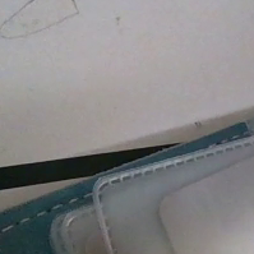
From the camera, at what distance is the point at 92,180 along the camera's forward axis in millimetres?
96

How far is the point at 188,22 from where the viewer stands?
4.25 inches

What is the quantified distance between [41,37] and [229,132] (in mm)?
41

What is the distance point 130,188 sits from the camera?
9.5 centimetres

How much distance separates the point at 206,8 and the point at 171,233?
49 mm

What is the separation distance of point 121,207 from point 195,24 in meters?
0.042

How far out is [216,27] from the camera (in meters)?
0.110

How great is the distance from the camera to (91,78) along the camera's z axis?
0.100 m

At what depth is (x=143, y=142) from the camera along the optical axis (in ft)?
0.334

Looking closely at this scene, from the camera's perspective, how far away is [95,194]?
0.094 meters

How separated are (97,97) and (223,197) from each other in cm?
3.1

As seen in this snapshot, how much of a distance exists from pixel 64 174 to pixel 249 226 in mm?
37

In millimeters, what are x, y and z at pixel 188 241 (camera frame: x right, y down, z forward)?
(11, 22, 93)

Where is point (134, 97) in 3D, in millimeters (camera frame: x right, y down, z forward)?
(2, -6, 102)

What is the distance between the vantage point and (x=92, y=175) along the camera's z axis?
0.098 metres

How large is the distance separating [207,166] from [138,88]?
0.82 inches

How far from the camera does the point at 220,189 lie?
96 millimetres

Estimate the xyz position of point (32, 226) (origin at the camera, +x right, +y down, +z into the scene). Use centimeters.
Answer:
(-1.6, 1.8, 9.2)
